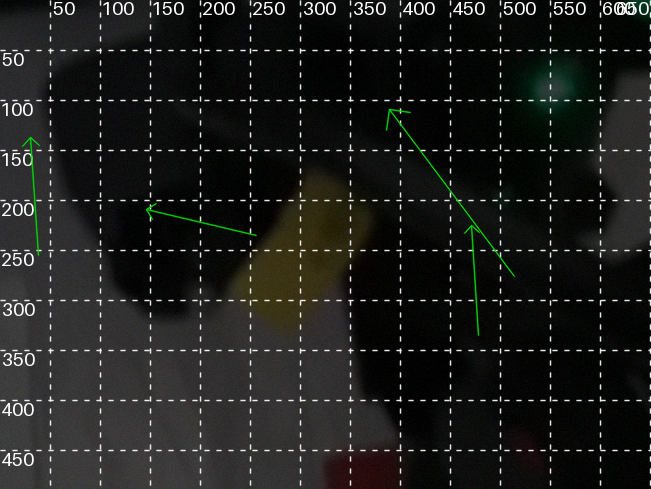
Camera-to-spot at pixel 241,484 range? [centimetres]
32.1 cm

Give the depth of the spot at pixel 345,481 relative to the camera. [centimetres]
29.7 cm

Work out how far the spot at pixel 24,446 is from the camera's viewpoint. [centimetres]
34.1 cm

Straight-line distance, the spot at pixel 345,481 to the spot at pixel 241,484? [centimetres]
4.2 cm

